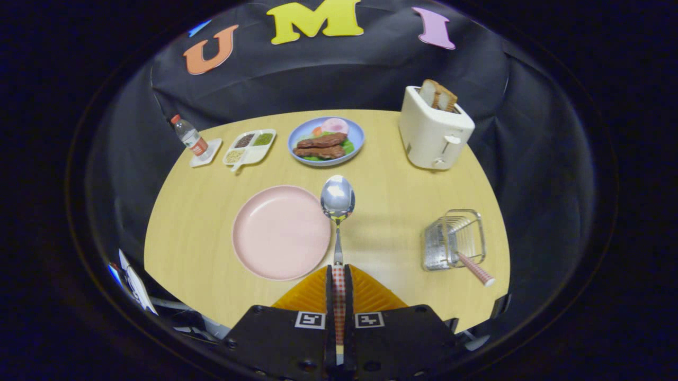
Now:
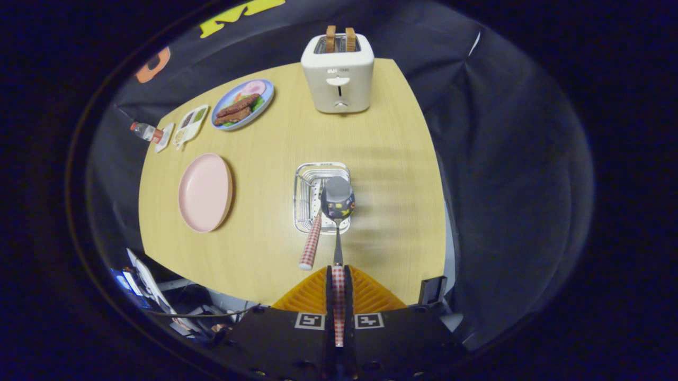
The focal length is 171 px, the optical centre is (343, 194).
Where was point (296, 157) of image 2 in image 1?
[398, 209]
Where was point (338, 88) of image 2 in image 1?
[445, 146]
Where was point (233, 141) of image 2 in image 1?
[321, 179]
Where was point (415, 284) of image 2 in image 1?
[489, 309]
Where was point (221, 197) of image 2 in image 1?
[308, 242]
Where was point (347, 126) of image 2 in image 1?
[438, 182]
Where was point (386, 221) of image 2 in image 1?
[475, 262]
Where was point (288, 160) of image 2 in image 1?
[395, 209]
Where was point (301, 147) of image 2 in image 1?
[404, 198]
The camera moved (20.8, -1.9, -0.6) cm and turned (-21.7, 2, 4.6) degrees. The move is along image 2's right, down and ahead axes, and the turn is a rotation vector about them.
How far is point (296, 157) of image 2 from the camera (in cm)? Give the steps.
Match in image 1: (398, 209)
Lens distortion: too large to triangulate
Depth ≈ 34.3 cm
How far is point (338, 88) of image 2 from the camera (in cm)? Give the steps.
Match in image 1: (445, 146)
Lens distortion: too large to triangulate
Depth ≈ 25.5 cm
